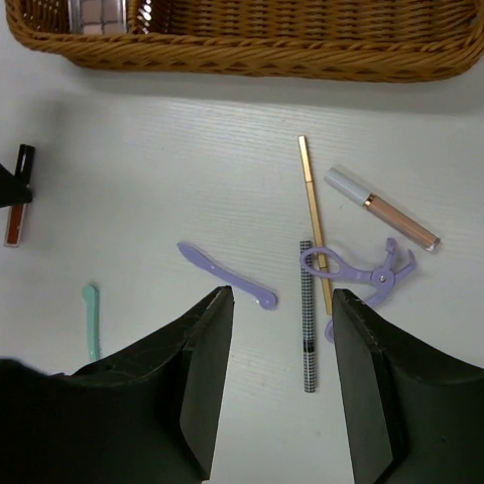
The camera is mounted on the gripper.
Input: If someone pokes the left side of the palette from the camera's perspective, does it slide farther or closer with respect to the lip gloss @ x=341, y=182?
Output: closer
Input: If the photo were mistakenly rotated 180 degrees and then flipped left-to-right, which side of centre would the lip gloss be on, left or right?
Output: right
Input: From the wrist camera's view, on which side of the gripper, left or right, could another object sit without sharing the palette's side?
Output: right
